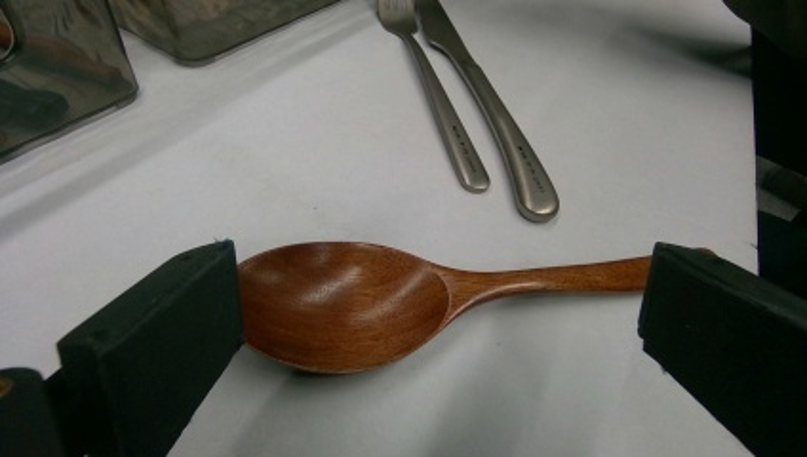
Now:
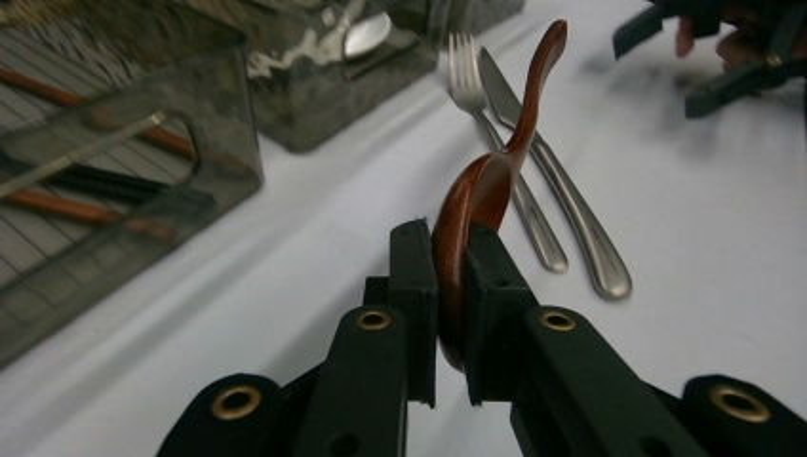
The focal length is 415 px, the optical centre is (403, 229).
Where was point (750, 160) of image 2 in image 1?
[695, 94]
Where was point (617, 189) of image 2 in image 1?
[553, 114]
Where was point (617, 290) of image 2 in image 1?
[543, 209]
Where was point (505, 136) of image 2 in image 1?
[434, 58]
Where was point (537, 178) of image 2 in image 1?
[465, 98]
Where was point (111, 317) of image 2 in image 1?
out of view
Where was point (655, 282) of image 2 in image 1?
[586, 204]
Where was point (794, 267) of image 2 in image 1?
[732, 193]
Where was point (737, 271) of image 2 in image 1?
[674, 196]
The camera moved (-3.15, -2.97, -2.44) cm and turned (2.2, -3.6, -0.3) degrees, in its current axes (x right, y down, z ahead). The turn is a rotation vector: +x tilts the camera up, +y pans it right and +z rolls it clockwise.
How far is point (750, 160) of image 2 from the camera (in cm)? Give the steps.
Match in image 1: (695, 94)
Lens distortion: small
Without the rotation = (695, 94) rotated by (-2.2, 3.6, 0.3) degrees = (733, 107)
Disparity in y = 107 − 160 = -53 px
Pixels from centre = 107 − 229 = -122 px
Depth = (focal length × move down − pixels from centre × move ahead) / disparity = (415 × (-2.97) − (-122) × (-2.44)) / (-53) = (-1232.55 − 297.68) / (-53) = -1530.23 / (-53) = 28.9 cm
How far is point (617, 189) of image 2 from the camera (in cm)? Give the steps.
Match in image 1: (553, 114)
Lens distortion: small
Without the rotation = (553, 114) rotated by (-2.2, 3.6, 0.3) degrees = (582, 129)
Disparity in y = 129 − 189 = -60 px
Pixels from centre = 129 − 229 = -100 px
Depth = (focal length × move down − pixels from centre × move ahead) / disparity = (415 × (-2.97) − (-100) × (-2.44)) / (-60) = (-1232.55 − 244) / (-60) = -1476.55 / (-60) = 24.6 cm
